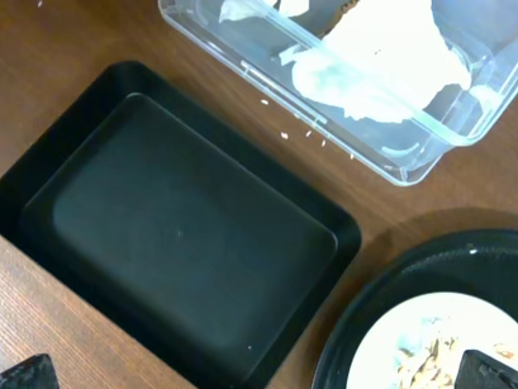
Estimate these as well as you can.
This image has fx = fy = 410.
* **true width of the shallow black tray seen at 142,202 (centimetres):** 19.7
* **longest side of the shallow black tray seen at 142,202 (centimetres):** 27.7
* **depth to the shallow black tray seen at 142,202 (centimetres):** 37.8
